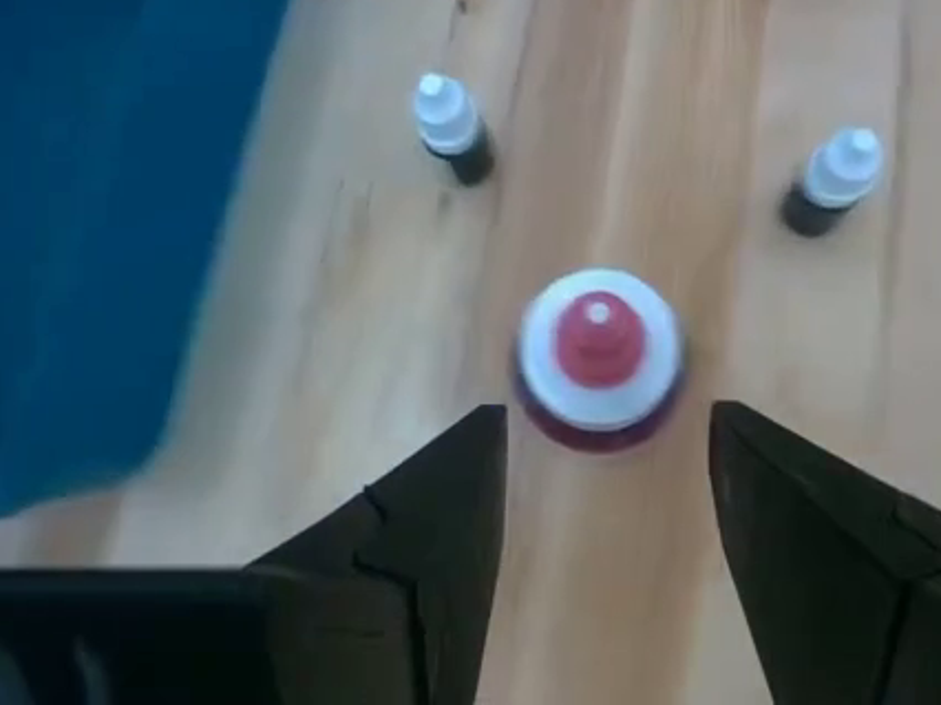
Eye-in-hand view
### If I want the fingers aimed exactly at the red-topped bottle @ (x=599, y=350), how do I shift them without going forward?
left by 0.2 centimeters, then up by 0.9 centimeters

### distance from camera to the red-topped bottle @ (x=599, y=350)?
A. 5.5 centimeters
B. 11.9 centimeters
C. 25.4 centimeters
B.

